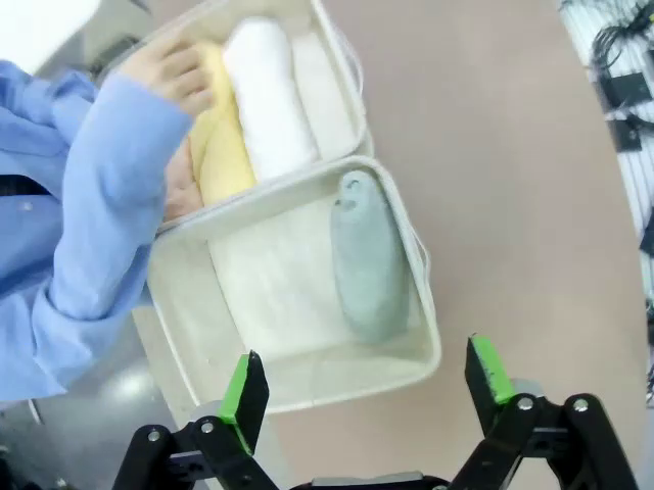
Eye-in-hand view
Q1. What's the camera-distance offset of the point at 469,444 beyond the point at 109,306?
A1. 168 millimetres

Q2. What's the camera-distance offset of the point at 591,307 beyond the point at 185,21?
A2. 74 millimetres

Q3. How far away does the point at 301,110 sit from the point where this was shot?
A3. 432 millimetres

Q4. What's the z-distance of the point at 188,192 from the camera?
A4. 422 millimetres

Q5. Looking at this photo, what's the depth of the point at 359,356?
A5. 424 millimetres

